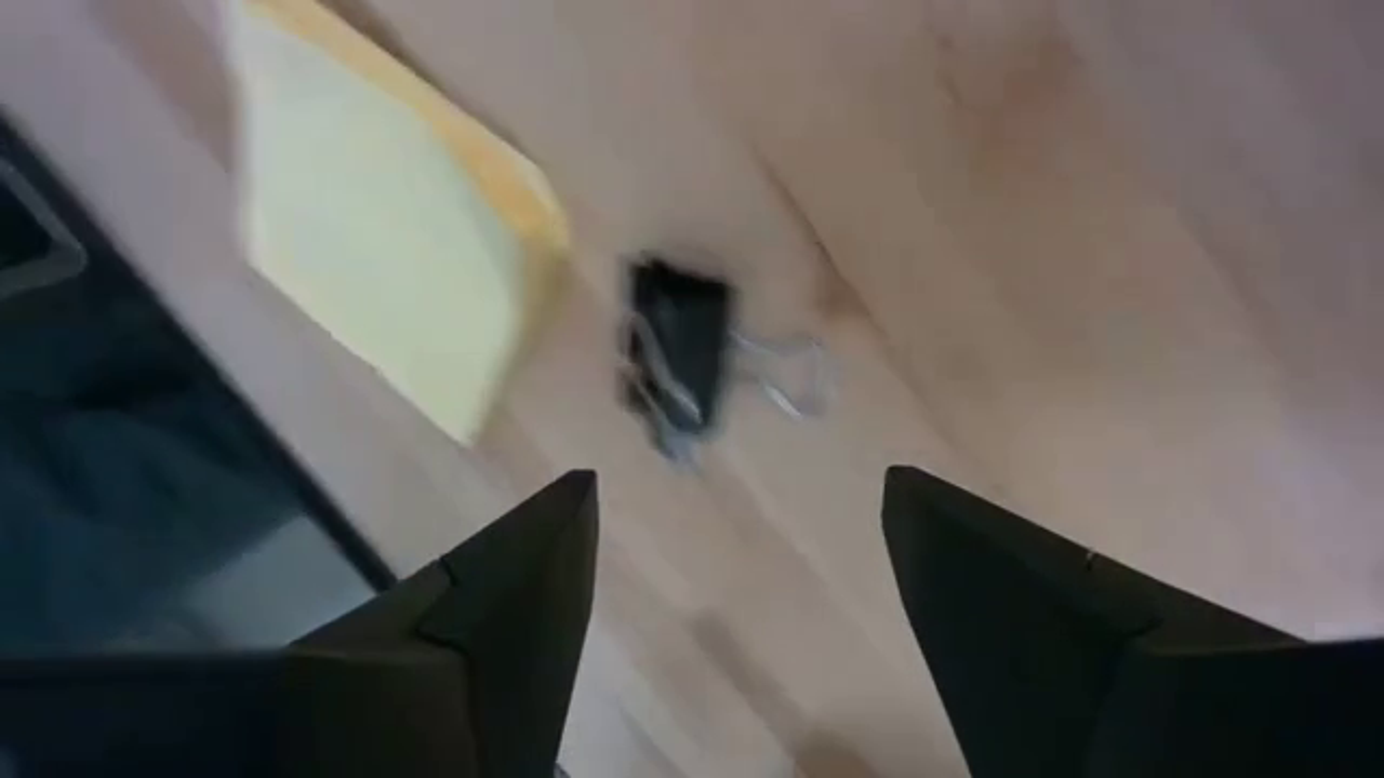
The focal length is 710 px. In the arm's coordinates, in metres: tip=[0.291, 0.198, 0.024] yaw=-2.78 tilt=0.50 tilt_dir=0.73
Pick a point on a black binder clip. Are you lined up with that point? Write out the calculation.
Black binder clip: pixel (690, 355)
Going straight down, the gripper lands at: (822, 405)
Offset right in the image ≈ -0.023 m
Offset up in the image ≈ 0.009 m
Image right, in the arm's axes = (cos(yaw), sin(yaw)) = (cos(-2.78), sin(-2.78)) = (-0.935, -0.354)
Image up, in the arm's axes = (-sin(yaw), cos(yaw)) = (0.354, -0.935)
Move = offset right × image right + offset up × image up = -0.023 × (-0.935, -0.354) + 0.009 × (0.354, -0.935) = (0.025, 0.000) m
New position = tip + move = (0.291, 0.198) + (0.025, 0.000) = (0.316, 0.198) m
Distance to move = √(0.025² + 0.000²) = 0.025 m
Lined up (within 0.02 m)? 0.025 ≥ 0.02, so no
